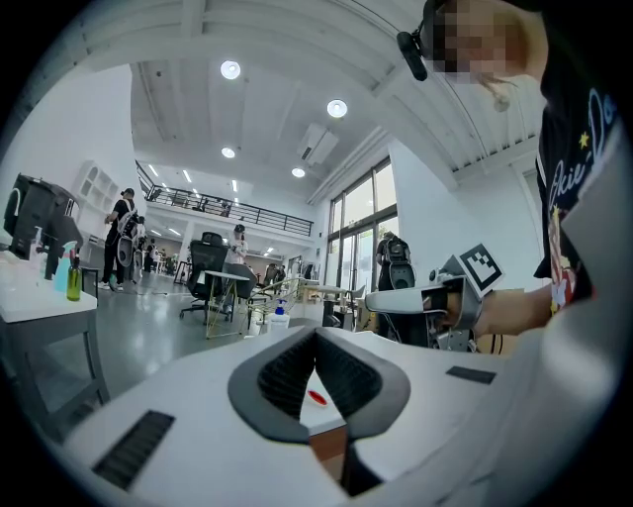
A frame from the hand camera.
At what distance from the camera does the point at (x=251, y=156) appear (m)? Depth: 5.235 meters.
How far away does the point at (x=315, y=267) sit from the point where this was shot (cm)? About 568.8 centimeters from the camera.
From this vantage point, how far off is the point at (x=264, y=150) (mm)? Its depth is about 4977 millimeters.
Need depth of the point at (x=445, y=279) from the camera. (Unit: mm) It's roughly 150 millimeters from the lens.
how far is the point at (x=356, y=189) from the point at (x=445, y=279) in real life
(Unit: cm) About 537.4 centimeters apart.
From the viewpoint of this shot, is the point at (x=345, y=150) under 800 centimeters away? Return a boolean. True
